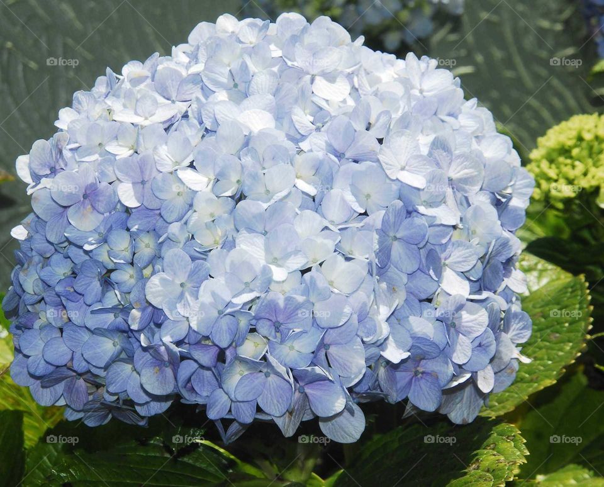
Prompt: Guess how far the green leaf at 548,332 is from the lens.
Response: About 415 mm.

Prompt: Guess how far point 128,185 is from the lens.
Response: About 326 mm.

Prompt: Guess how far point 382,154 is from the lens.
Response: About 322 mm.

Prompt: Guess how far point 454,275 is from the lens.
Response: About 326 mm.

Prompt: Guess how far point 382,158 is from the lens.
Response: About 322 mm.

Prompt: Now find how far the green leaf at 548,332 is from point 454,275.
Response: roughly 107 mm

